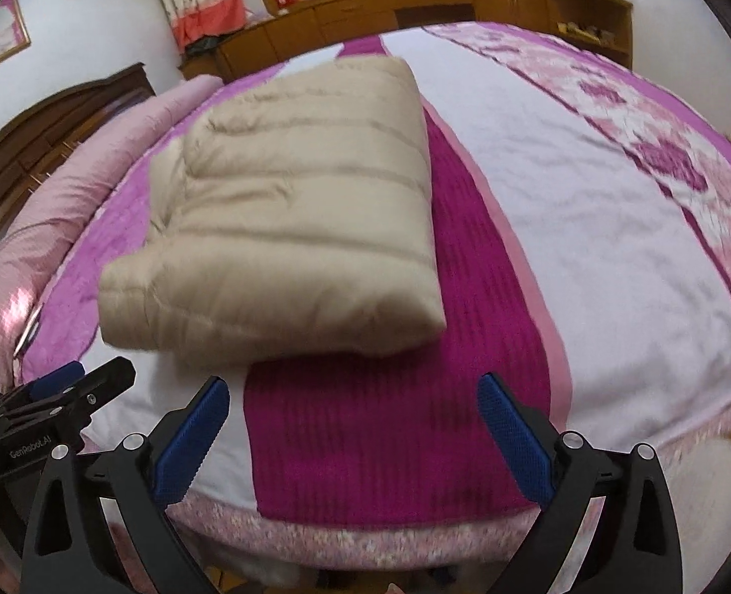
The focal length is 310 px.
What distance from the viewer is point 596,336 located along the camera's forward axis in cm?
14.2

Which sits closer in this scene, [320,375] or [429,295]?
[429,295]

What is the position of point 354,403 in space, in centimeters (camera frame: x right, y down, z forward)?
(-0.6, 6.0, 16.4)

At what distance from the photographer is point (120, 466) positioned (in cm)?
4.8

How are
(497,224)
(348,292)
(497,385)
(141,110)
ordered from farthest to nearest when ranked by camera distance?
(141,110)
(497,224)
(348,292)
(497,385)

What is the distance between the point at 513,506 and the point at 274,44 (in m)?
2.460

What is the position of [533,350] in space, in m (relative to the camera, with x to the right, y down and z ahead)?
(0.090, 0.029, 0.145)

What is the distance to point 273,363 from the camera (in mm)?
186

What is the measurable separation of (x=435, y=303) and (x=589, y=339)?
102 millimetres

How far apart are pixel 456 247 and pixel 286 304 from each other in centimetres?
13.8

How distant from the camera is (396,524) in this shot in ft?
0.440

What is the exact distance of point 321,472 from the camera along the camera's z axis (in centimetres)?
15.4

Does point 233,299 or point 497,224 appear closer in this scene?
point 233,299

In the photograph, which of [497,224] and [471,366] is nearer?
[471,366]

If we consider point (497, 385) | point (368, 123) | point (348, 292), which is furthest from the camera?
point (368, 123)

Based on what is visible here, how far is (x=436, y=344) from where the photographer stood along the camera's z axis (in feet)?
0.545

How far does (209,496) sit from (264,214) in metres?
0.197

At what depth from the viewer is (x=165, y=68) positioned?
140.2cm

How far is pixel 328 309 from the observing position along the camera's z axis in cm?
12.6

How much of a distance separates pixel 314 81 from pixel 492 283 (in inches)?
8.29

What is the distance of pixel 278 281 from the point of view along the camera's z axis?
129mm

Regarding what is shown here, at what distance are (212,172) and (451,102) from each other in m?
0.359

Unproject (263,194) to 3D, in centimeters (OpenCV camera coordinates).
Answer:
(-5.5, -5.6, 15.3)
